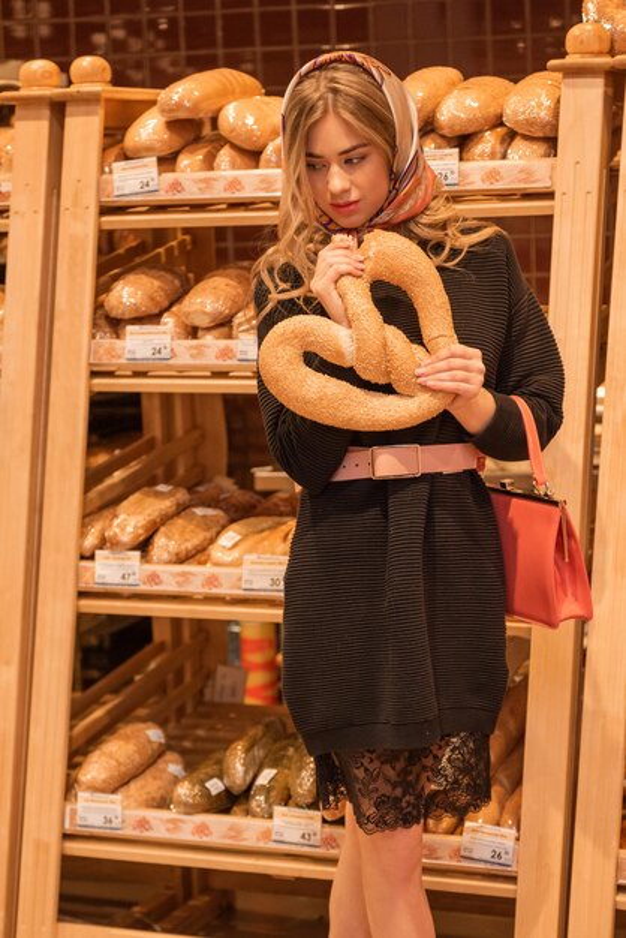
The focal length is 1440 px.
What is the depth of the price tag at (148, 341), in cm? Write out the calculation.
Opposite edges: (124, 343), (172, 343)
Physical size: about 10.3 cm
Size in the image = 172 - 124 = 48 px
Distance from the camera = focal length * physical size / size in the image = 1440 * 10.3 / 48 = 309.0 cm
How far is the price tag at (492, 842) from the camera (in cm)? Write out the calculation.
Opposite edges: (460, 840), (516, 850)
Physical size: about 11.4 cm
Size in the image = sqrt((516 - 460)^2 + (850 - 840)^2) = 57 px
Distance from the camera = focal length * physical size / size in the image = 1440 * 11.4 / 57 = 288.0 cm
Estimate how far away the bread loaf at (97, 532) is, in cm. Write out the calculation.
Opposite edges: (104, 508), (87, 558)
Physical size: about 11.7 cm
Size in the image = sqrt((104 - 87)^2 + (558 - 508)^2) = 53 px
Distance from the camera = focal length * physical size / size in the image = 1440 * 11.7 / 53 = 317.9 cm
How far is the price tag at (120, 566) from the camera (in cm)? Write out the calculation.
Opposite edges: (94, 569), (141, 569)
Physical size: about 10.1 cm
Size in the image = 141 - 94 = 47 px
Distance from the camera = focal length * physical size / size in the image = 1440 * 10.1 / 47 = 309.4 cm
